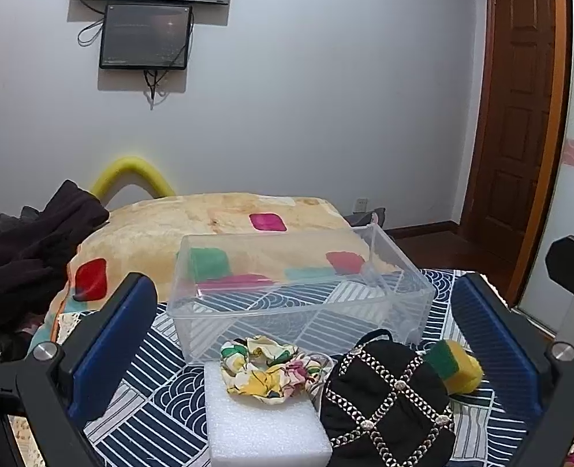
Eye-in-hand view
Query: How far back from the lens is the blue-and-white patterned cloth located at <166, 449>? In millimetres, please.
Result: 249 mm
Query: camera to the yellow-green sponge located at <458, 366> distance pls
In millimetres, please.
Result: 263 mm
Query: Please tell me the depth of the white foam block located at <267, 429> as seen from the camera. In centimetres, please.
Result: 22.1 cm
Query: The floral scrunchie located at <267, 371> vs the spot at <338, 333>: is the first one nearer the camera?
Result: yes
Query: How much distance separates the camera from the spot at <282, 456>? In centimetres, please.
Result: 20.1 cm
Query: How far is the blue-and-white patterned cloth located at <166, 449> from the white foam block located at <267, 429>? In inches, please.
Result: 4.1 in
